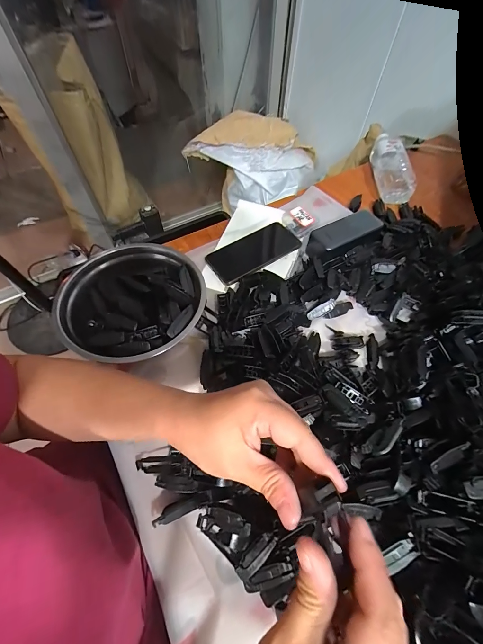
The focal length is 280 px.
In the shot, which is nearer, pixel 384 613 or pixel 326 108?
pixel 384 613

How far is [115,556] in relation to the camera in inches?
8.94

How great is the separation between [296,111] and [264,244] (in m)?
0.935

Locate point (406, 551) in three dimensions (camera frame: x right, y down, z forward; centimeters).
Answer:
(15.6, 21.6, 26.3)

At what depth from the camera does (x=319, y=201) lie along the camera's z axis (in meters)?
0.594

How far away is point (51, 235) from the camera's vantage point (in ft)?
4.467

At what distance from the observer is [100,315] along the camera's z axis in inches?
16.09

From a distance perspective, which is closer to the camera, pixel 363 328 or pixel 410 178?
pixel 363 328

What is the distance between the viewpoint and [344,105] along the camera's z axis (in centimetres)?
110.2

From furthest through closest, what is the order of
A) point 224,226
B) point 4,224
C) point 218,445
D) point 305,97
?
point 4,224 > point 305,97 > point 224,226 > point 218,445

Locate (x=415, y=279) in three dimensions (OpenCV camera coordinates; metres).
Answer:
(0.280, -0.068, 0.451)

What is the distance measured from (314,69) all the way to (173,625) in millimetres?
1452

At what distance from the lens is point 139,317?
39.4cm

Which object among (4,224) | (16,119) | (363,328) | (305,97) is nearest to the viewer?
(363,328)

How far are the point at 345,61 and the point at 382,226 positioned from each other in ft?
3.007

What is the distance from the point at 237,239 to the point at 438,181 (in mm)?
461

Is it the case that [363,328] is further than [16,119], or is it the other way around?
[16,119]

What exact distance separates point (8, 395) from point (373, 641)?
11.76 inches

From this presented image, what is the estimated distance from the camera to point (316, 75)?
40.53 inches

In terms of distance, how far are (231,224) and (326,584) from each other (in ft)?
1.696

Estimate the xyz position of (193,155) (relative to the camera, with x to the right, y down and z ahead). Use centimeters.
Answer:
(-18.2, -63.9, 107.1)

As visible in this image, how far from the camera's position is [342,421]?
0.331 meters

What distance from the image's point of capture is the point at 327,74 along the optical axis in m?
1.028
